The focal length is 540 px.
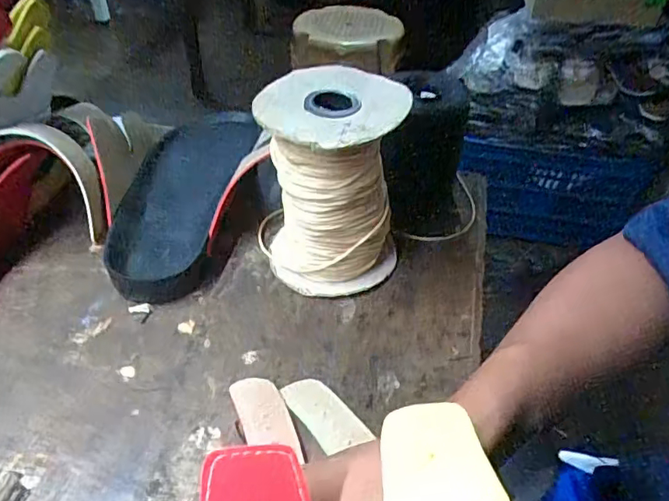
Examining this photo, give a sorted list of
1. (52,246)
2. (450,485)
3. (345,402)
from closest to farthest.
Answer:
(450,485) → (345,402) → (52,246)

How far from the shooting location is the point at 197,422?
33.7 centimetres

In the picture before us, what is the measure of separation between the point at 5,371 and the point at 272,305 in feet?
0.607

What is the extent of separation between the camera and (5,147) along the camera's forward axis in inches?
14.84

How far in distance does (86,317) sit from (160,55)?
210 mm

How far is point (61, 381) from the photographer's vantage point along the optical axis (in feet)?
1.173

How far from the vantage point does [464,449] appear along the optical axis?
0.688 ft

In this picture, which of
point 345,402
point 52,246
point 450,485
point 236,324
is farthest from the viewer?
point 52,246

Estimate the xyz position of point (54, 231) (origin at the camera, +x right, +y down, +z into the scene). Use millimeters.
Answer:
(-237, -16, 454)

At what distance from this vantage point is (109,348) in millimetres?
375

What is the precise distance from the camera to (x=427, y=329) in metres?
0.389

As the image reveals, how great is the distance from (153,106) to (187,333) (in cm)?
24.0

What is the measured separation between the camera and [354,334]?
0.383m

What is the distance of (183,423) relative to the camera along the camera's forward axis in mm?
336

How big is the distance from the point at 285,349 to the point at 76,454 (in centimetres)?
14.3

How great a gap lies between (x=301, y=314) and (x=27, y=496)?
199mm

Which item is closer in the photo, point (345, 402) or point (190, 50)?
point (345, 402)

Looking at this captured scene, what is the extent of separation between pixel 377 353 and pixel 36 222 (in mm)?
299

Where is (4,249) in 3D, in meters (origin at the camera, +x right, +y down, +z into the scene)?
(-0.257, -0.001, 0.417)

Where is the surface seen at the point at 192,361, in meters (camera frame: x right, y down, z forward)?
(-0.097, 0.076, 0.367)

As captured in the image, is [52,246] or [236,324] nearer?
[236,324]

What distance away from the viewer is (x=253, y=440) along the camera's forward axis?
320 millimetres

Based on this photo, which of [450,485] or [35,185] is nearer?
[450,485]
